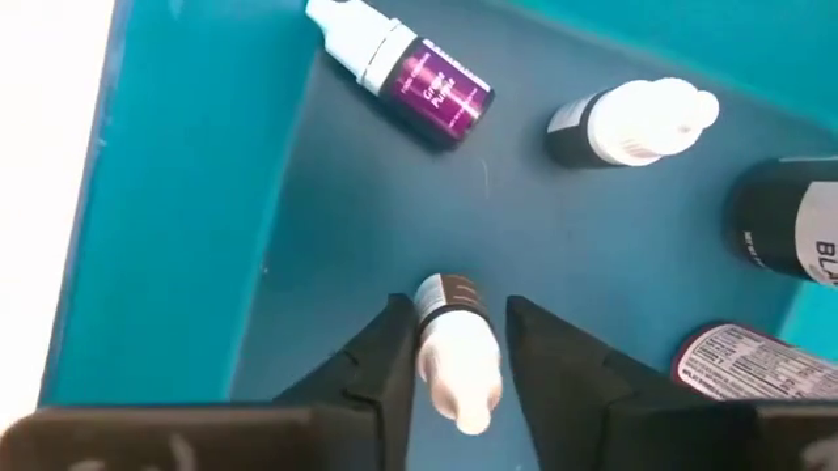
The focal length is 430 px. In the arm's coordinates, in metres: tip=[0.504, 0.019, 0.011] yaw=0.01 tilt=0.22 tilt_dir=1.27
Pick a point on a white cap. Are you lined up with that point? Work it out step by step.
White cap: pixel (458, 359)
Where the gripper would land: (462, 310)
Gap right in the image ≈ -0.005 m
Gap up in the image ≈ 0.000 m
Image right, in the arm's axes = (cos(yaw), sin(yaw)) = (cos(0.01), sin(0.01)) = (1.000, 0.010)
Image up, in the arm's axes = (-sin(yaw), cos(yaw)) = (-0.010, 1.000)
Move = gap right × image right + gap up × image up = -0.005 × (1.000, 0.010) + 0.000 × (-0.010, 1.000) = (-0.005, 0.000) m
New position = tip + move = (0.504, 0.019) + (-0.005, 0.000) = (0.499, 0.019) m
Distance to move = √((-0.005)² + 0.000²) = 0.005 m
Lined up (within 0.02 m)? 0.005 < 0.02, so yes
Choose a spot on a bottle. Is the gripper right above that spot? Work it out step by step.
Bottle: pixel (432, 90)
Where the gripper would land: (462, 310)
Gap right in the image ≈ -0.007 m
Gap up in the image ≈ 0.053 m
Image right, in the arm's axes = (cos(yaw), sin(yaw)) = (cos(0.01), sin(0.01)) = (1.000, 0.010)
Image up, in the arm's axes = (-sin(yaw), cos(yaw)) = (-0.010, 1.000)
Move = gap right × image right + gap up × image up = -0.007 × (1.000, 0.010) + 0.053 × (-0.010, 1.000) = (-0.008, 0.053) m
New position = tip + move = (0.504, 0.019) + (-0.008, 0.053) = (0.496, 0.072) m
Distance to move = √((-0.008)² + 0.053²) = 0.054 m
Lined up (within 0.02 m)? 0.054 ≥ 0.02, so no
